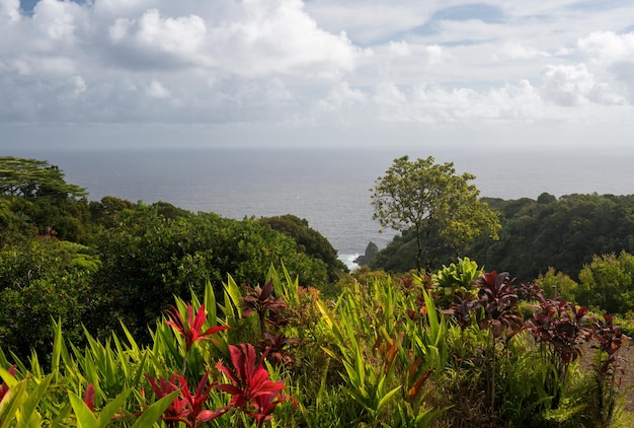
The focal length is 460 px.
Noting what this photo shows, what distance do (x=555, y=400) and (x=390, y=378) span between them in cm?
148

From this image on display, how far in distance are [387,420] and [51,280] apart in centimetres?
602

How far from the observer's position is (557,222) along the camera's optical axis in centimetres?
3862

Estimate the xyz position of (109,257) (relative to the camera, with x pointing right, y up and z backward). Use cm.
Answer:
(-345, -72, -768)

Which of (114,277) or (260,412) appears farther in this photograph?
(114,277)

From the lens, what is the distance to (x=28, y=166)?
41.1m

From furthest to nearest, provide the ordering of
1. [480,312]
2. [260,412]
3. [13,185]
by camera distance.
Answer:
[13,185], [480,312], [260,412]

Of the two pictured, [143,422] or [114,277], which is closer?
[143,422]

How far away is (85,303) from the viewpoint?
23.3 ft

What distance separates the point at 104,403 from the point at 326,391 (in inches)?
52.9

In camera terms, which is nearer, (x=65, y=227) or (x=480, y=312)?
(x=480, y=312)

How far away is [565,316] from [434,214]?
53.2 ft

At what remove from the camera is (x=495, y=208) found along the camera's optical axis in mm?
50562

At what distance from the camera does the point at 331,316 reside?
354 centimetres

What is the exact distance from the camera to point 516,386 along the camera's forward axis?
11.2 ft

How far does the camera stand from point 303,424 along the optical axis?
2.86 meters

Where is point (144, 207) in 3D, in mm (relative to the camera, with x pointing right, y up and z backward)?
(-3231, 123, -8625)

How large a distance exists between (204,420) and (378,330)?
2065 mm

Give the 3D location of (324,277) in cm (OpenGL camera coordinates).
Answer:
(15, -124, -902)

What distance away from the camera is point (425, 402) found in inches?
117

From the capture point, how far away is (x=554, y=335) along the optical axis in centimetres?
331

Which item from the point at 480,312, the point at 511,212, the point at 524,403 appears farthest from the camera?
the point at 511,212

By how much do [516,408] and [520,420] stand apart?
81 mm
